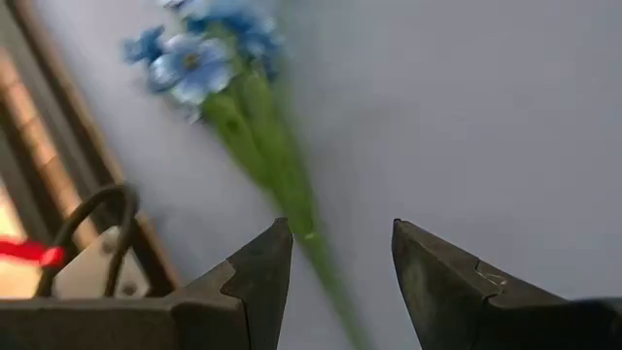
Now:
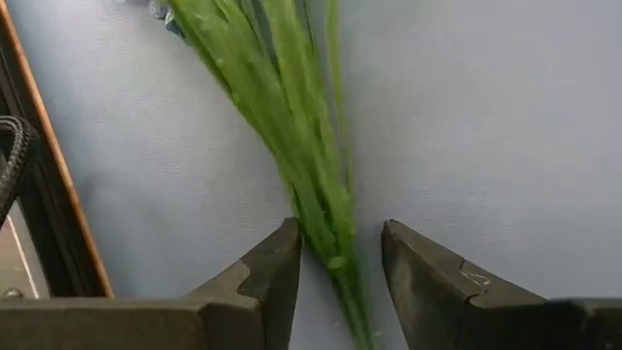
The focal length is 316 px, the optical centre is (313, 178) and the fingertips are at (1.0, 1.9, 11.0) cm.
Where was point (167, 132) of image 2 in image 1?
[202, 180]
